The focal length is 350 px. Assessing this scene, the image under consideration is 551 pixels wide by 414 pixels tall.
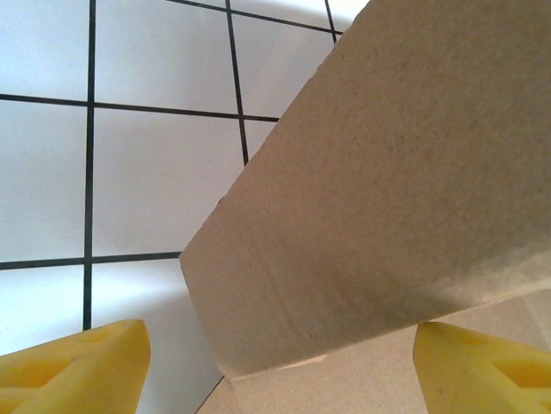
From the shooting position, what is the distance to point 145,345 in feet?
0.303

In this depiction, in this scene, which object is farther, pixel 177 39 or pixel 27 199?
pixel 177 39

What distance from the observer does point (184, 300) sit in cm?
20.5

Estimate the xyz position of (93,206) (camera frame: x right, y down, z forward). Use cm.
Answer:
(-10.6, 0.0, 20.4)

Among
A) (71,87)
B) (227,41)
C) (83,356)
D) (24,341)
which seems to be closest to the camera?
(83,356)

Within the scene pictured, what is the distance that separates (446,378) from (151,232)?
176 mm

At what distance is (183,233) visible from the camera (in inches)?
8.56

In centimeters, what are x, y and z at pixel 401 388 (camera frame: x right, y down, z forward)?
(8.5, 12.2, 23.2)

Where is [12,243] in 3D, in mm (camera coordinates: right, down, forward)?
(-139, 19, 183)

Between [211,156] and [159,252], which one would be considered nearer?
[159,252]

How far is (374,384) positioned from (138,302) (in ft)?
0.520

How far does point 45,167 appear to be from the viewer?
0.201 meters

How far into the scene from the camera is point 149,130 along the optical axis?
0.231 metres

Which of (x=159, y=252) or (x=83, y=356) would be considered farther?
(x=159, y=252)

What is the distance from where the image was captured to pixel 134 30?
25.1 cm

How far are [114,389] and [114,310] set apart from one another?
0.127 m

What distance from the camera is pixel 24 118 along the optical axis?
20.5 centimetres

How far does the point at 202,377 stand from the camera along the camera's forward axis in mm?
195

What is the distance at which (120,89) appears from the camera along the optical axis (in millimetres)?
233

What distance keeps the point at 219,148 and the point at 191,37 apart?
94mm

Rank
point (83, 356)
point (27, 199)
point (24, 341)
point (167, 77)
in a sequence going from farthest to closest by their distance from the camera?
point (167, 77), point (27, 199), point (24, 341), point (83, 356)

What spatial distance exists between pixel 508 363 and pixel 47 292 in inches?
7.93
